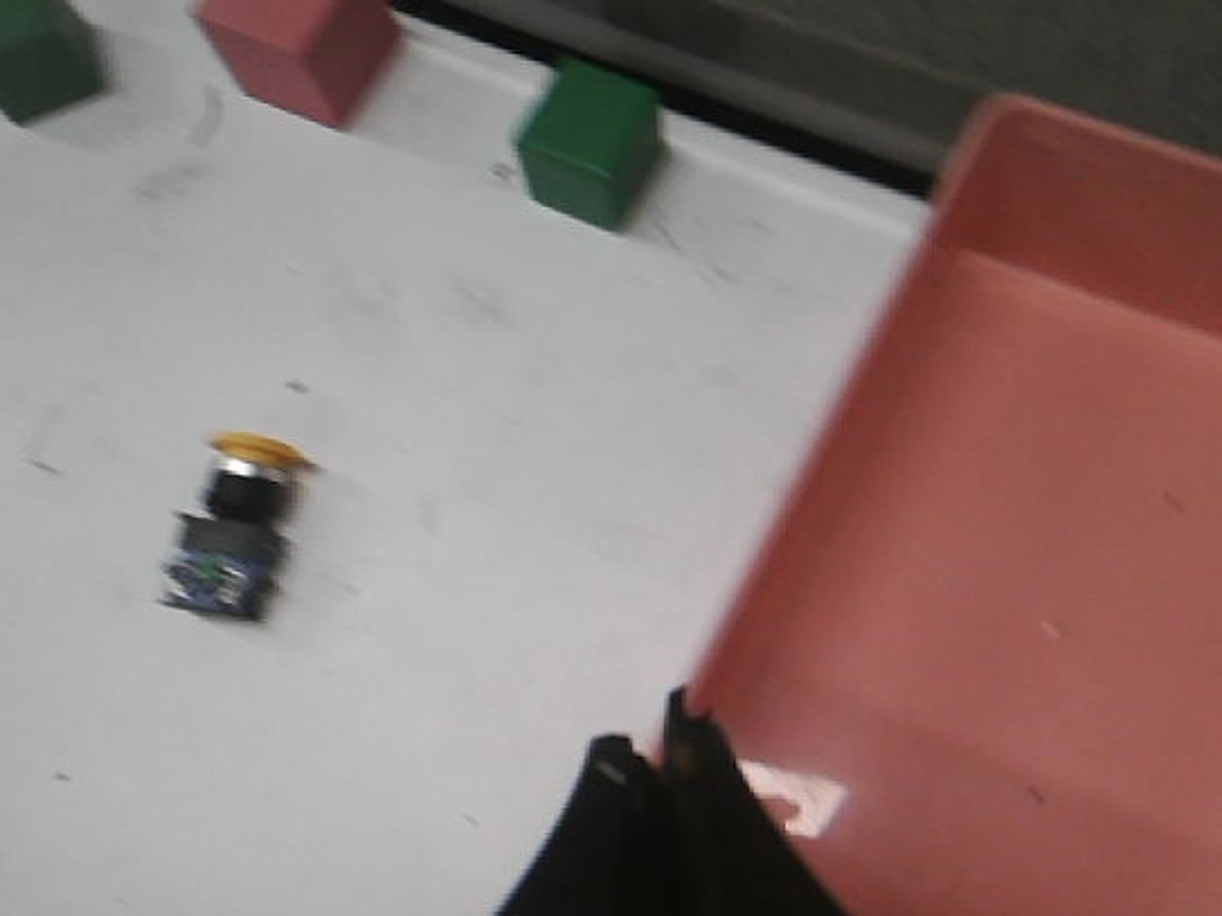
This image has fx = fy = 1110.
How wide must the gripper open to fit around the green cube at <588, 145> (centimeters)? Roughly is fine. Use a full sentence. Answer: The true width of the green cube at <588, 145> is 6 cm.
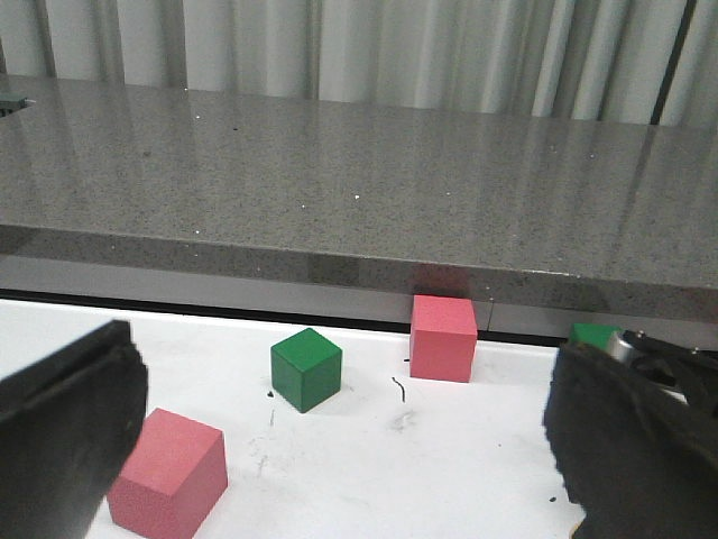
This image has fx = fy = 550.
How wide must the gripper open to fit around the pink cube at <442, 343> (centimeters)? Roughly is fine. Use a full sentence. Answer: The true width of the pink cube at <442, 343> is 6 cm.
